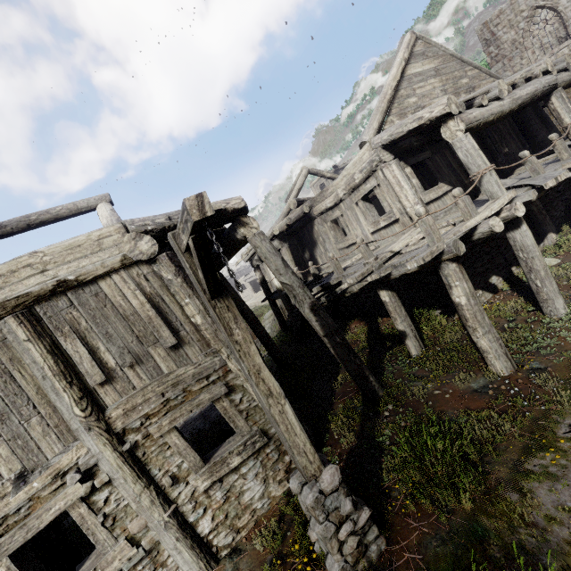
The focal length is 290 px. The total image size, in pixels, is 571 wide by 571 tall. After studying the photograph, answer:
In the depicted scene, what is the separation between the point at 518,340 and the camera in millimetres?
6125

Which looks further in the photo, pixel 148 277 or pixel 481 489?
pixel 148 277

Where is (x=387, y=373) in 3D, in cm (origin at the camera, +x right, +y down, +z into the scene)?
(269, 231, 751)

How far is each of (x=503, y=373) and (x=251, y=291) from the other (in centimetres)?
4012

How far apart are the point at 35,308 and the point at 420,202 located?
29.9 ft

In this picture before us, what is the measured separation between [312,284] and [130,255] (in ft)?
22.0

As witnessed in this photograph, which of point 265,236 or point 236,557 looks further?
point 265,236

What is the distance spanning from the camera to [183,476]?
4.86 meters

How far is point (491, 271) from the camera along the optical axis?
9.01 metres

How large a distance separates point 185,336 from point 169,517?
113 inches

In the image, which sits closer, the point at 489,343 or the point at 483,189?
the point at 489,343

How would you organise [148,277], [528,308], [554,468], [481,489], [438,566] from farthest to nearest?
1. [528,308]
2. [148,277]
3. [481,489]
4. [554,468]
5. [438,566]

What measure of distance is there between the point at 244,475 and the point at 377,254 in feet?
21.6

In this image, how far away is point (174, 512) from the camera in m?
4.63

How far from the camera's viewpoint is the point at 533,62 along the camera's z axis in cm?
1894

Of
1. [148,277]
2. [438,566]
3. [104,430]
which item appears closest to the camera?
[438,566]

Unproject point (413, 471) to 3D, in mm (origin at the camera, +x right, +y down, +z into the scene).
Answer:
(1859, 2700, 4145)

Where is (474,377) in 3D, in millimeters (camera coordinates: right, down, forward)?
(3842, 1880, 5812)

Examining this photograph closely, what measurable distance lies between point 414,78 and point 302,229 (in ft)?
23.6

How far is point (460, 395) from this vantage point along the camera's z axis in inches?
218

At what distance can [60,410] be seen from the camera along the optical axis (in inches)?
175

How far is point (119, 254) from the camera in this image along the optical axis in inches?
202

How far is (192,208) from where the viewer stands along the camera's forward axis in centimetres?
224
